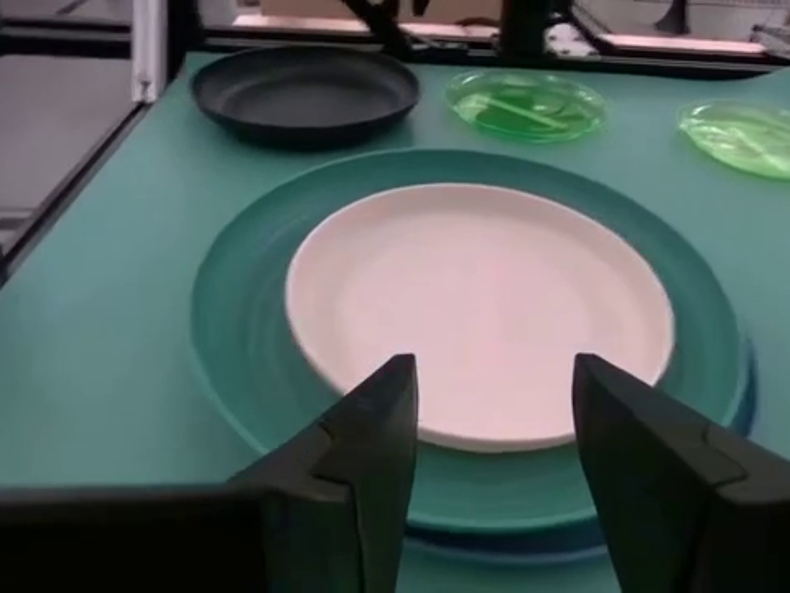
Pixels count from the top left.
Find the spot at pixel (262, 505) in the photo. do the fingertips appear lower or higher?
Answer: Higher.
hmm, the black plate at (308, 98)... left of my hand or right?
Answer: Left.
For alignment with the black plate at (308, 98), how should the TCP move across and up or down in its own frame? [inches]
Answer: 5.5 inches left and 2.2 inches up.
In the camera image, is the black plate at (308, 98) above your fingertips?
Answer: Yes.
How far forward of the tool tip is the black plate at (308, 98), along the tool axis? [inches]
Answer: 16.6 inches.
